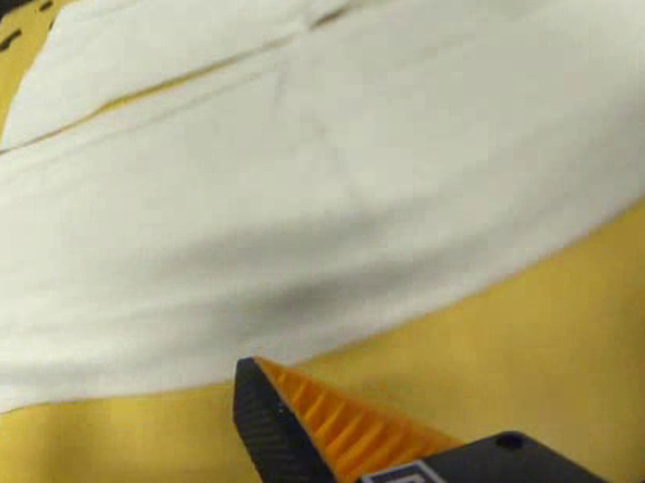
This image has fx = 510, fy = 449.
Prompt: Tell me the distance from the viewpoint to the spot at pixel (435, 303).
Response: It's roughly 8.6 inches from the lens.

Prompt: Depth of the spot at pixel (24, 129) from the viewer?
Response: Estimated at 14.1 inches.

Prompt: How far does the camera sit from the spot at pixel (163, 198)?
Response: The camera is 11.2 inches from the spot at pixel (163, 198).

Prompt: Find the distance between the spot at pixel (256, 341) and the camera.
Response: Somewhere near 8.9 inches.

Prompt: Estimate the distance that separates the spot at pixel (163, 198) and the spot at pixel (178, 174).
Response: They're about 0.8 inches apart.

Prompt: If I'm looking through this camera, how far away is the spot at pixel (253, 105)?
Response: The camera is 12.3 inches from the spot at pixel (253, 105).

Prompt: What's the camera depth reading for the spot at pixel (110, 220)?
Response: Its depth is about 11.1 inches.

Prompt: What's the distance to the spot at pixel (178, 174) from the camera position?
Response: The depth is 11.5 inches.

